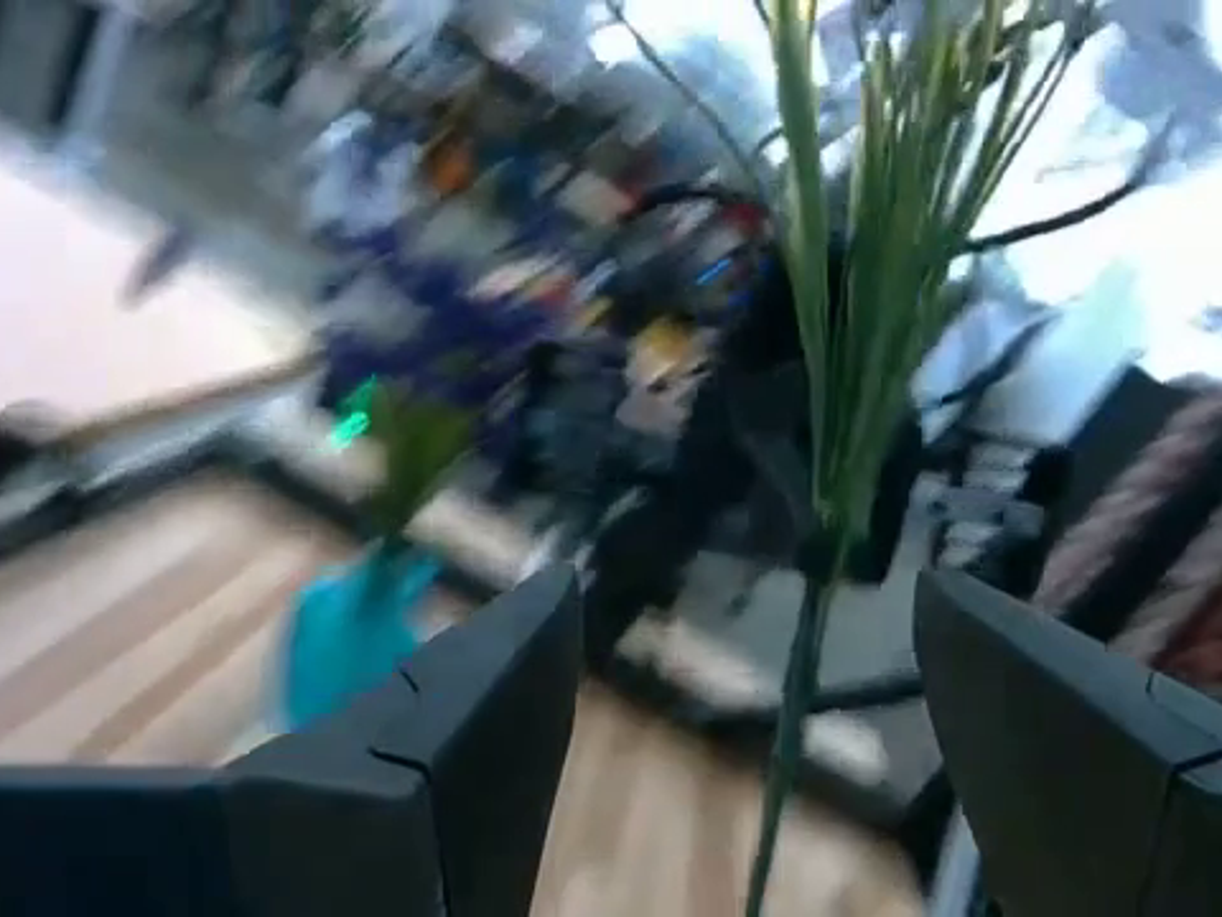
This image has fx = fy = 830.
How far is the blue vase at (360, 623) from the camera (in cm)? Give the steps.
Actual span ~ 10.3 cm
Endpoints: (285, 671), (436, 576)
Apparent span = sqrt((436 - 285)**2 + (671 - 576)**2) = 178 px
Distance from the camera = focal length * actual span / apparent span = 830 * 10.3 / 178 = 48.0 cm
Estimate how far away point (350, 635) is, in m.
0.486
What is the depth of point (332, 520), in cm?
73.0
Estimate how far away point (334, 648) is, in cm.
48.5
